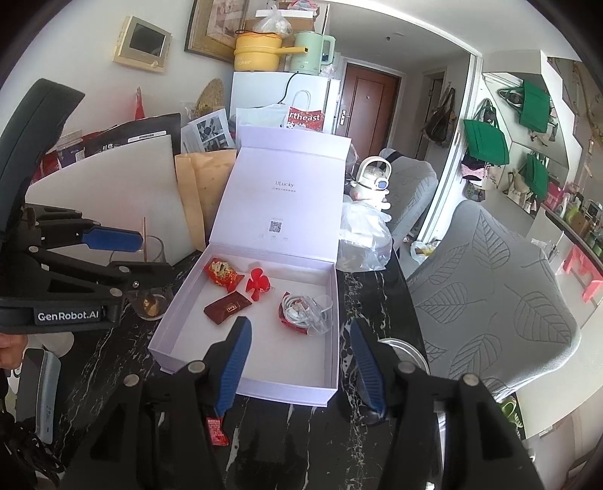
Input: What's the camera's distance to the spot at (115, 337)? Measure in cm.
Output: 26.1 centimetres
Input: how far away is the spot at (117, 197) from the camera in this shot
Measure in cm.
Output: 26.8 centimetres
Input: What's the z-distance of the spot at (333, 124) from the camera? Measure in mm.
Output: 981 millimetres
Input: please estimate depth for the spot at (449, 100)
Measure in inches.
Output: 58.4 inches
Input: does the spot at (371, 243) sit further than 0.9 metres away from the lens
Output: no
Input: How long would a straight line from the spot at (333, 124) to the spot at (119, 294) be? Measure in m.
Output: 1.148 metres
